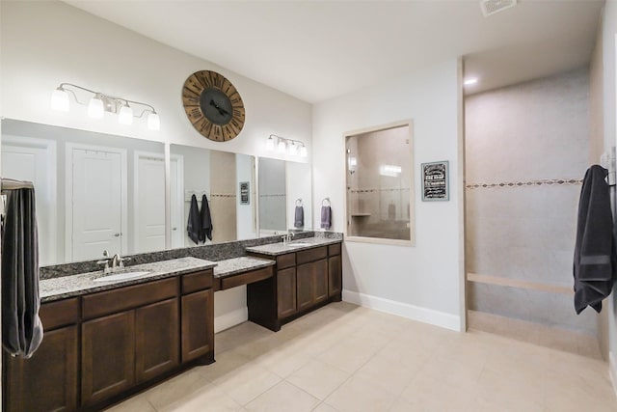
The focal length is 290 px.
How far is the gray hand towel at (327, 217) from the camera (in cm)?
407.4
